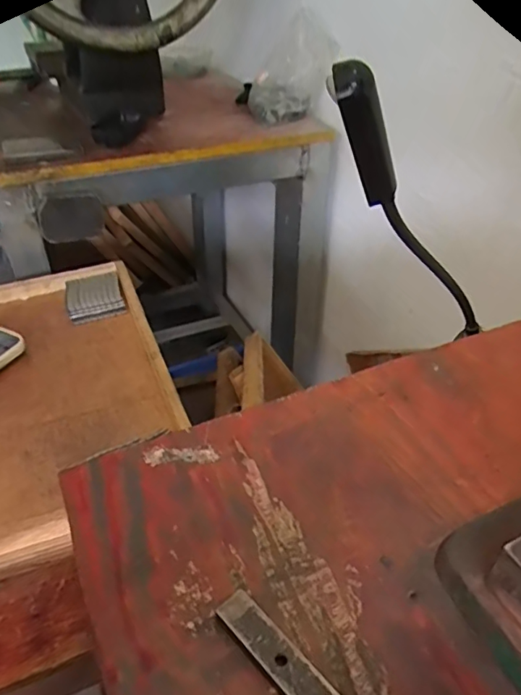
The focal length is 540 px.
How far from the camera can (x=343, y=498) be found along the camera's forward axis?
286mm

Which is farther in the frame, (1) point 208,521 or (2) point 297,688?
(1) point 208,521

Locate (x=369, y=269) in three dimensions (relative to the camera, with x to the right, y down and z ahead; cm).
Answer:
(19.2, -13.7, 94.6)

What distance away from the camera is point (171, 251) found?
1.558 meters

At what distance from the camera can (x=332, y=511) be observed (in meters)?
0.280

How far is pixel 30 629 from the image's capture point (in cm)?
45.3

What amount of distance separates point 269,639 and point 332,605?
1.39 inches

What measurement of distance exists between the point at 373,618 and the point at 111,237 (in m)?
1.260

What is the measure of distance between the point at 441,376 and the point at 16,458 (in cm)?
37.5

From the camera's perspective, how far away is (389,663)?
22.4 centimetres

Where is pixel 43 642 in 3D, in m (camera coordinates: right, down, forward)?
(-0.179, 0.243, 0.442)

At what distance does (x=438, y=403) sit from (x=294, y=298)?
2.276 ft

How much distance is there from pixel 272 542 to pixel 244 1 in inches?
44.60

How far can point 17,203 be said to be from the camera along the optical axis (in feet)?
2.201

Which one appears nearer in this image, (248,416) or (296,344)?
(248,416)

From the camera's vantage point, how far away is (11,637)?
44.9 cm

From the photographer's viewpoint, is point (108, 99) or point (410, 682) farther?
point (108, 99)

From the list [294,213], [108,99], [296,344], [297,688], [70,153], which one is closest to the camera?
[297,688]

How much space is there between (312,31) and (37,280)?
56.6 centimetres

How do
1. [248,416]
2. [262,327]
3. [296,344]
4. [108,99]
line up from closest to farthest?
[248,416] → [108,99] → [296,344] → [262,327]

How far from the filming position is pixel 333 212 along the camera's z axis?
0.894 metres

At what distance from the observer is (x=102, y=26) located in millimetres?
732

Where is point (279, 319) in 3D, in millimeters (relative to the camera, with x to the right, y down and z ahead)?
(39, -56, 1090)
